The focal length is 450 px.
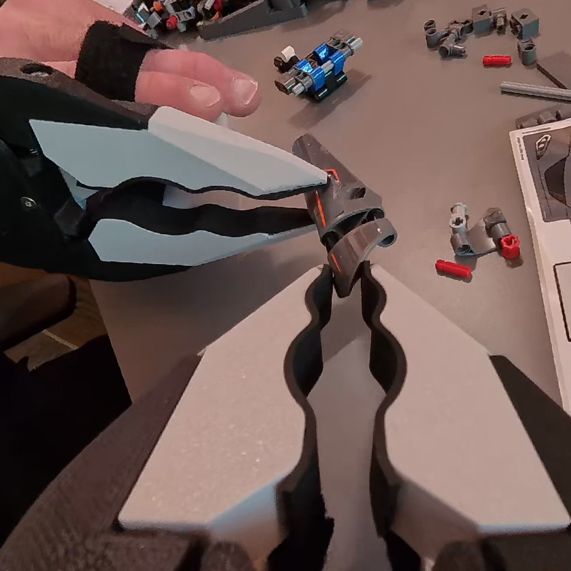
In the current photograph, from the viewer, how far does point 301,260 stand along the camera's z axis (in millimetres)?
234

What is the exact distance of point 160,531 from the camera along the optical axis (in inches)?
2.51

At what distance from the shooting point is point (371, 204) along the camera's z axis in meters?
0.161

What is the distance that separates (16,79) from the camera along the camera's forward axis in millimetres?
161

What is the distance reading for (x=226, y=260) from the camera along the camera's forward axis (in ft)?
0.845

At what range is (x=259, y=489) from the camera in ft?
0.218

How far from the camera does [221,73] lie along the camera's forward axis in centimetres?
19.3

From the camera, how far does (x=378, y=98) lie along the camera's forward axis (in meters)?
0.281
